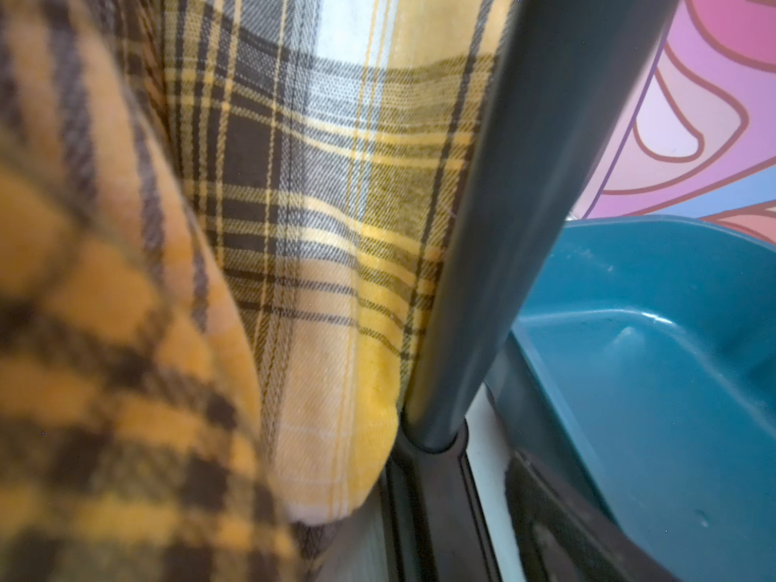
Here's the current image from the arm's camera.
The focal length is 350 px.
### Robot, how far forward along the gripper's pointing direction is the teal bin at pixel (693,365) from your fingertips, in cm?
9.7 centimetres

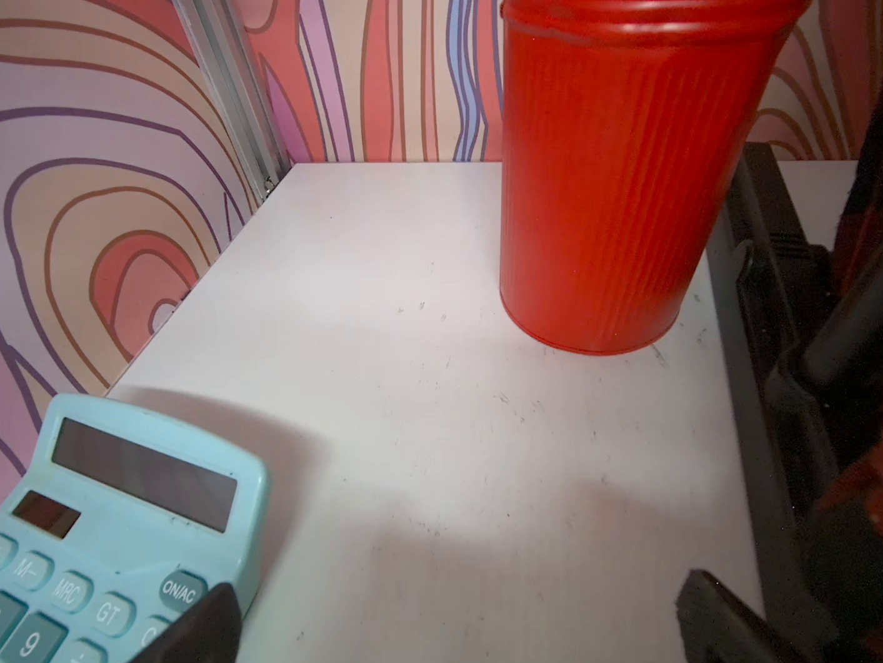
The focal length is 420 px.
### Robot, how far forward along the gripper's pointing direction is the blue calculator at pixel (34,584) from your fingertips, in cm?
4.0 centimetres

